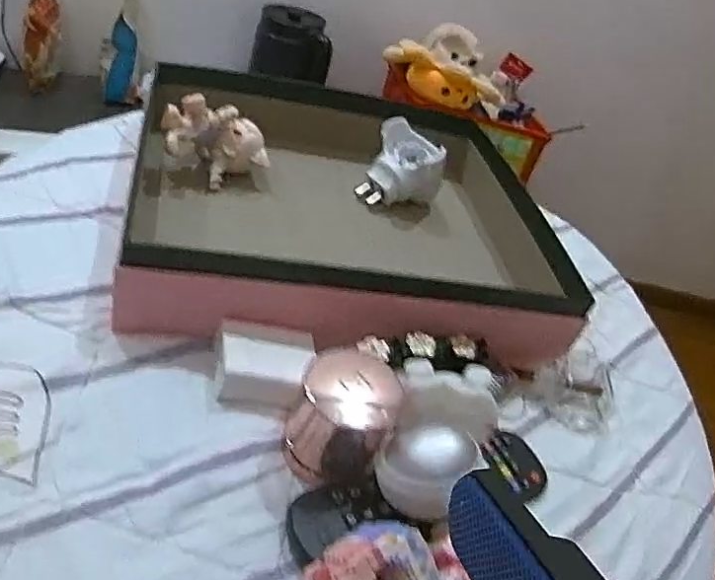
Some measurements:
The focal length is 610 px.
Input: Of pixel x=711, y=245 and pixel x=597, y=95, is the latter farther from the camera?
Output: No
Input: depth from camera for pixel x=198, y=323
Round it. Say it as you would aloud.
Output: Thirty-one centimetres
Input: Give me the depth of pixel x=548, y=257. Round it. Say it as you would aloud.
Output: Forty-one centimetres
